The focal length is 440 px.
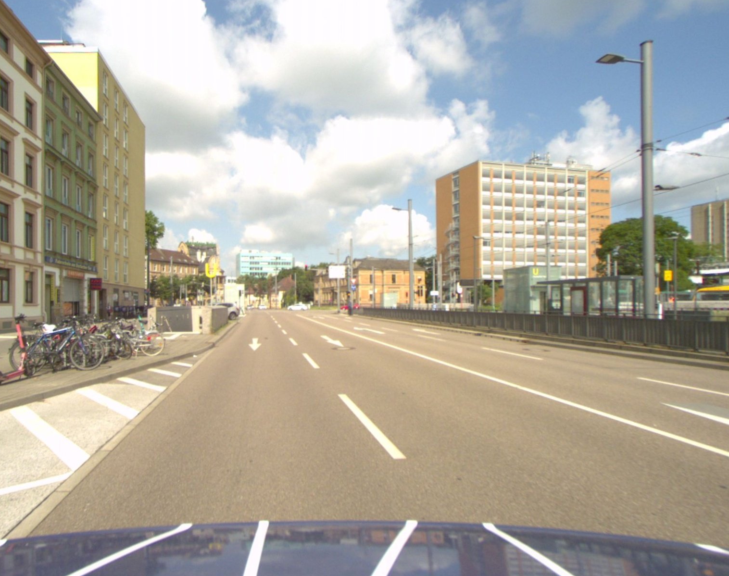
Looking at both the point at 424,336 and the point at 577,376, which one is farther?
the point at 424,336

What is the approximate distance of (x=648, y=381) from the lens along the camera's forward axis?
10.2 metres

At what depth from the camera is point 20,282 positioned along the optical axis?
20.9 meters

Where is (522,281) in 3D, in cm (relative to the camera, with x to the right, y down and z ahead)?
(1250, -51, 4087)

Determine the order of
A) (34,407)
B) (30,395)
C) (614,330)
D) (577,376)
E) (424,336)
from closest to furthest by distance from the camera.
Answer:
(34,407) < (30,395) < (577,376) < (614,330) < (424,336)

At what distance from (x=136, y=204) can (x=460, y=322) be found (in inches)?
1422

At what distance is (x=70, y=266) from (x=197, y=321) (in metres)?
9.71

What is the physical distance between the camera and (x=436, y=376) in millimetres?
9505

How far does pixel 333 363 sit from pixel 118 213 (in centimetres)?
3603

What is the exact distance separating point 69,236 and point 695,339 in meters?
32.4

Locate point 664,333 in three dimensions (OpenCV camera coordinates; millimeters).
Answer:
(7743, 1267, 13993)

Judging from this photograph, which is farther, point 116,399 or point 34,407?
point 116,399

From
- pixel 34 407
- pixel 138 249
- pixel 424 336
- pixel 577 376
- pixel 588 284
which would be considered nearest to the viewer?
pixel 34 407

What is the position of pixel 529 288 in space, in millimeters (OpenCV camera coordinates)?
(12768, 118, 40141)

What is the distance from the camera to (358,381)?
29.1 ft

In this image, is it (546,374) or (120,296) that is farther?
(120,296)

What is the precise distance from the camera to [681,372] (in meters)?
11.8

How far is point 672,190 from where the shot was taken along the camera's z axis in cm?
1498

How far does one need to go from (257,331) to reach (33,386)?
18.1 m

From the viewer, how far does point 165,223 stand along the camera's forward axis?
65111 mm

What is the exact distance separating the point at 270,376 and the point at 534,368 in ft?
20.1

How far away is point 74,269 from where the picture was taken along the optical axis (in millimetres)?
27333

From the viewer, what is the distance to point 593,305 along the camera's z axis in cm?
3303
